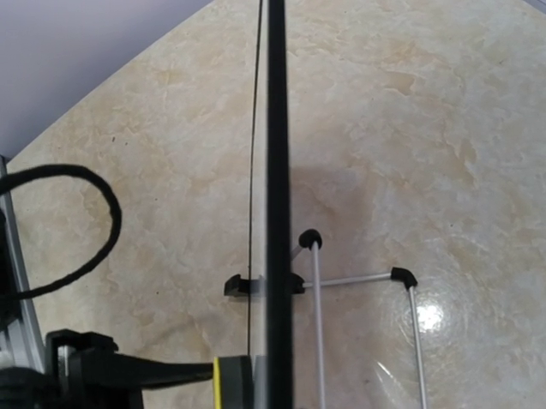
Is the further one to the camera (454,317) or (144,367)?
(454,317)

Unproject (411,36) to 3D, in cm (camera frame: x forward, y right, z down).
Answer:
(48.1, 16.2, -19.7)

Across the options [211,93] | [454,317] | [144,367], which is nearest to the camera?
[144,367]

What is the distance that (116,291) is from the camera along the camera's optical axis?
1.527ft

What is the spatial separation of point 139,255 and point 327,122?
0.255m

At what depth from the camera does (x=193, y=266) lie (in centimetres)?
44.7

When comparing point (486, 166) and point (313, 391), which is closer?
point (313, 391)

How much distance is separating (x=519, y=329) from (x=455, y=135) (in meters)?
0.193

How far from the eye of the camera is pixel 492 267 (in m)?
0.349

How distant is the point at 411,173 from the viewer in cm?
41.1

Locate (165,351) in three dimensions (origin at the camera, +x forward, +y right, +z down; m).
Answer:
(0.416, -0.107, 0.147)

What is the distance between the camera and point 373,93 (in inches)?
18.27

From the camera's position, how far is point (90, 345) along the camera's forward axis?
24.7 cm

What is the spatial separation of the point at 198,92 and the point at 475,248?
1.257ft

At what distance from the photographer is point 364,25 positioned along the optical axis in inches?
20.13

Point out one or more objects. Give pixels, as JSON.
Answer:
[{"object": "wire stand", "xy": [359, 279]}]

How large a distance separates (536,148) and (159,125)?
0.437 metres

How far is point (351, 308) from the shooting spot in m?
0.376
